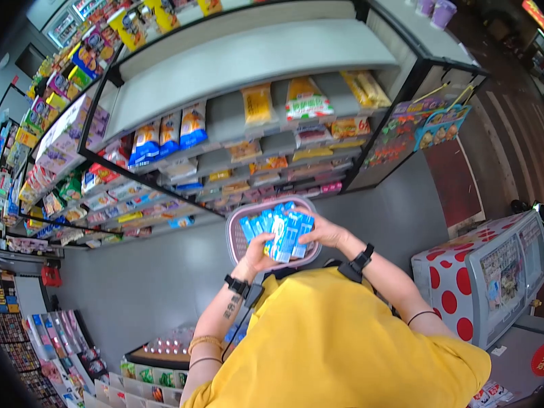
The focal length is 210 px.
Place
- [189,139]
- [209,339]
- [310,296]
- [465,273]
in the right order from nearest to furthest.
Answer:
1. [310,296]
2. [209,339]
3. [189,139]
4. [465,273]

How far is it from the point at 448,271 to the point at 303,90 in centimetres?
133.5

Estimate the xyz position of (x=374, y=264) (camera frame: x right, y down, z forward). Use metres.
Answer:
(0.254, 0.153, 0.459)

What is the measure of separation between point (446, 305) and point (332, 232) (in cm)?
125.1

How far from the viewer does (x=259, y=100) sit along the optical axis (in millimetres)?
570

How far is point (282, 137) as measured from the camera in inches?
29.50

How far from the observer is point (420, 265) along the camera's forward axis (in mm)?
1251

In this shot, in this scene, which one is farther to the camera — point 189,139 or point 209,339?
point 189,139

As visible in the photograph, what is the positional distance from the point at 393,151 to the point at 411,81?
45.6 cm

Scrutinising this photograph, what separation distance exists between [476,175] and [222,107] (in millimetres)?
3355

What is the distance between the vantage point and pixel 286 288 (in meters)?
0.45

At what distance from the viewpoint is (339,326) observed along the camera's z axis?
26.1 centimetres

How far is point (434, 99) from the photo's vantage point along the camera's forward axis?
41.7 centimetres

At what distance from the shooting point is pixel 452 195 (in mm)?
1872

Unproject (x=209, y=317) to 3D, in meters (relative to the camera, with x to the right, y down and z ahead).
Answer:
(-0.161, 0.287, 0.457)

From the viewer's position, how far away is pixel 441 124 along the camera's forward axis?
0.53m

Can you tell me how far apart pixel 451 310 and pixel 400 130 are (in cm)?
121.4

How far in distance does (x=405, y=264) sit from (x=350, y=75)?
179.0 centimetres

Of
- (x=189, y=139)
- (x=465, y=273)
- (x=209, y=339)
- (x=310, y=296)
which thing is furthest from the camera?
(x=465, y=273)

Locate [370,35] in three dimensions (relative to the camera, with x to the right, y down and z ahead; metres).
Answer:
(0.298, -0.524, 0.436)

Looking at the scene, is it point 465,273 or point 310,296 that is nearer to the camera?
point 310,296

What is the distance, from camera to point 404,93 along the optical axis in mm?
450
